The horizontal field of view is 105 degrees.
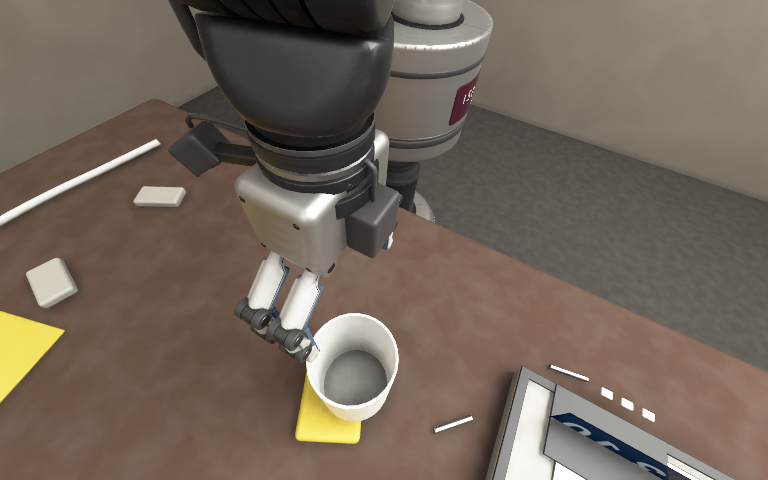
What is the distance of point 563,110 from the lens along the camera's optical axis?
207.2 cm

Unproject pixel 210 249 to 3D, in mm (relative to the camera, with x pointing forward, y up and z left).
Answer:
(585, -19, 343)

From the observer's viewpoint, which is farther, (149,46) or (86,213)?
(149,46)

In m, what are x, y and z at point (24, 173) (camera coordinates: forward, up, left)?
(0.674, 0.152, 0.820)

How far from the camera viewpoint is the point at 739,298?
144.8cm

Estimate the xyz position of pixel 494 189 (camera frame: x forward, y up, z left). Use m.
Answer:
(1.801, 0.308, -0.673)

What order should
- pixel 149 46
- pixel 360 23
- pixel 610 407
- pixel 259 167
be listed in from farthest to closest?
pixel 149 46, pixel 610 407, pixel 259 167, pixel 360 23

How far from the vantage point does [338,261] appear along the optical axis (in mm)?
585

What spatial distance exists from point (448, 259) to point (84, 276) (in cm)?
68.0

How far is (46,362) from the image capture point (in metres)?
0.452

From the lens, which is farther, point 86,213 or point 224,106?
point 224,106

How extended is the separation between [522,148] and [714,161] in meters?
1.143

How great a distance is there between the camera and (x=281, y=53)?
107 mm

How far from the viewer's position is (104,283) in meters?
0.531

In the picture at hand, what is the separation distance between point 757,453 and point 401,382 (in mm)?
531

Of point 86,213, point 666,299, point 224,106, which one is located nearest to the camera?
point 86,213

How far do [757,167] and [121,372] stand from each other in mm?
3034

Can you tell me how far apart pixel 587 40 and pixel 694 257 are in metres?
1.367

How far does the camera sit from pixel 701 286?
1.477 meters

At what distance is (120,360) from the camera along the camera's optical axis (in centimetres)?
46.0

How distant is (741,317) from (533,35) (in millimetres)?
1871

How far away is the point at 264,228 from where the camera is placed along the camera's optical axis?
16.7 cm
